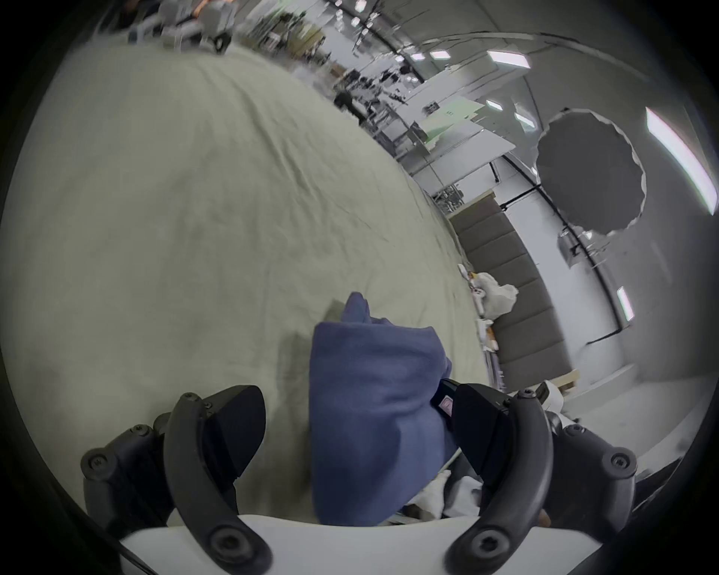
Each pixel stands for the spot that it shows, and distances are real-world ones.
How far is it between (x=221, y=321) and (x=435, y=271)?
19.72 inches

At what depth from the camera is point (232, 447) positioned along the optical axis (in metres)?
0.055

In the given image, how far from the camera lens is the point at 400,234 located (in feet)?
1.415

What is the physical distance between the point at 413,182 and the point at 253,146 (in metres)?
0.953

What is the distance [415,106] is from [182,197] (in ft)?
20.207

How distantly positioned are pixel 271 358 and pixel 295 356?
0.063ft

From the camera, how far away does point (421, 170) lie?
3.173 meters

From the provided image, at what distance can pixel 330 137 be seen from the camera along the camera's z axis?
405 millimetres

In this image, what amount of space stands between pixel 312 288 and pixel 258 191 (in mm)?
111

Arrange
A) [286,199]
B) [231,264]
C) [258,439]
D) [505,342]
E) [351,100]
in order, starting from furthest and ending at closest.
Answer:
[351,100] → [505,342] → [286,199] → [231,264] → [258,439]

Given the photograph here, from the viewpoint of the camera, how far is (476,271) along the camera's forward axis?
3.503 feet

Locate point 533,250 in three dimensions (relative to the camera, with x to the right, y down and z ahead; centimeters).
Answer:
(599.5, -129.6, 567.3)

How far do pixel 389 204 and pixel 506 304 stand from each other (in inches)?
28.56

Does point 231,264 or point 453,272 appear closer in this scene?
point 231,264

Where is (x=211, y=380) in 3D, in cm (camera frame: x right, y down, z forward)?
(-8.2, 5.1, 9.1)

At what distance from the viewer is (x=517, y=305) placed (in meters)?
0.852

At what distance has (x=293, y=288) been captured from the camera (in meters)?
0.166

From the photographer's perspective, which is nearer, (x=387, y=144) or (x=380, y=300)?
(x=380, y=300)

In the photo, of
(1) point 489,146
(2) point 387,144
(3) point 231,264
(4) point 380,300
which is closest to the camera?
(3) point 231,264

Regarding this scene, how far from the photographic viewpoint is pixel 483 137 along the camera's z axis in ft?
7.816

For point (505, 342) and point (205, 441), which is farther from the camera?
point (505, 342)

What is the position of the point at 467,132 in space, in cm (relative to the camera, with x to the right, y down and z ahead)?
(184.9, -267.2, 268.4)

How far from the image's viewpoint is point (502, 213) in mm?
1039
